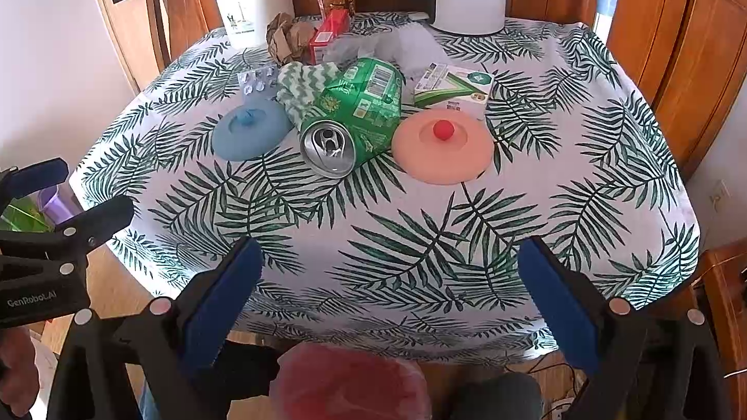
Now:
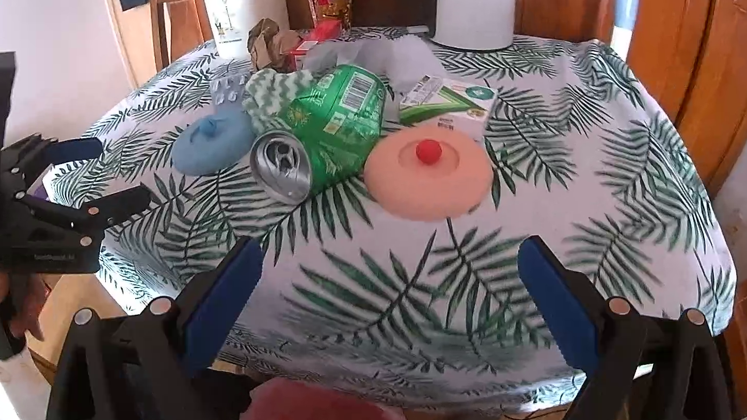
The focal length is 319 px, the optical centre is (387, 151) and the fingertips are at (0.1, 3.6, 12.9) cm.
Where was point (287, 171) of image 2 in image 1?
[333, 152]
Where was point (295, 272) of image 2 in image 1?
[349, 231]
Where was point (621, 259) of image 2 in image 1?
[597, 212]
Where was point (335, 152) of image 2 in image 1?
[367, 133]
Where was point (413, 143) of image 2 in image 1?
[430, 124]
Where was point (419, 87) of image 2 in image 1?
[428, 74]
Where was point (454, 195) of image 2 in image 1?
[465, 164]
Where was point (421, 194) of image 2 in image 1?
[440, 164]
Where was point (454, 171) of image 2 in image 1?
[464, 145]
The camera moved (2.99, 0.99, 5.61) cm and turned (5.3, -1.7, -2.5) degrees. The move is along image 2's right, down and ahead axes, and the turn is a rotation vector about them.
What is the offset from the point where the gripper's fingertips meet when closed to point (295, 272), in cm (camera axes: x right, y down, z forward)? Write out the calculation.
Same point in image 1: (349, 231)
Lens distortion: too large to triangulate
Depth by eye ~ 17.5 cm
Right of the camera ~ -5.5 cm
Down from the camera ~ 7.2 cm
Offset = (right, down, depth) - fingertips = (-5.5, 7.2, 17.5) - (0.1, 3.6, 12.9) = (-5.6, 3.6, 4.6) cm
If I closed now, would that point be between the fingertips? no
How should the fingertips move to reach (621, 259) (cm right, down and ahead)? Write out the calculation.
Same point in image 1: (597, 212)
Lens distortion: too large to triangulate
Depth by eye ~ 15.8 cm
Right of the camera ~ 15.3 cm
Down from the camera ~ 7.1 cm
Offset = (right, down, depth) - fingertips = (15.3, 7.1, 15.8) - (0.1, 3.6, 12.9) = (15.2, 3.5, 2.9) cm
If I closed now, would that point be between the fingertips? no
